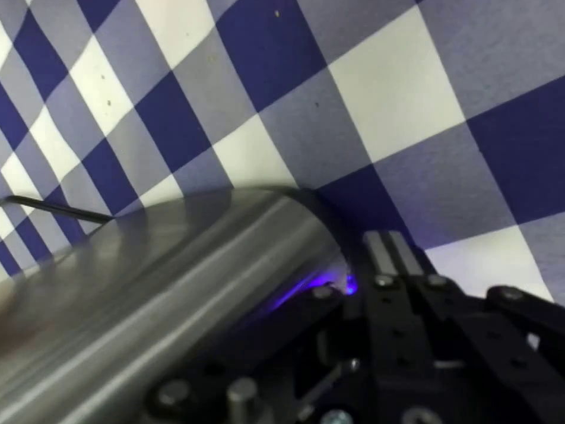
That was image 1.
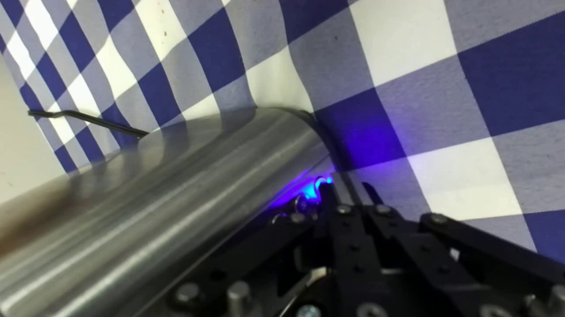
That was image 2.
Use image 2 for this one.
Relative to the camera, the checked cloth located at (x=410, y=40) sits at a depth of 165 mm.
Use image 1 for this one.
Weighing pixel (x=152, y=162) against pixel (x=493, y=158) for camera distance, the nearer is pixel (x=493, y=158).
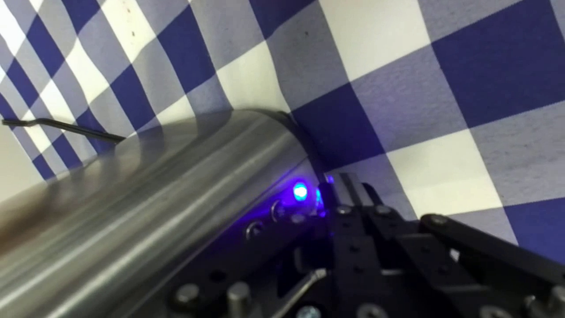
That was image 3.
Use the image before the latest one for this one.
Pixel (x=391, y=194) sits 205 mm from the camera.
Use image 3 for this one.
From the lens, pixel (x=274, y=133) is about 180 mm away.
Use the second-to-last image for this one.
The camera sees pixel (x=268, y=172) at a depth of 159 mm.
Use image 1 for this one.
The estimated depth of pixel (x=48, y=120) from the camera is 323 mm.
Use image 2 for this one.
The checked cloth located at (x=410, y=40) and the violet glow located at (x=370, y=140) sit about 61 mm from each other.
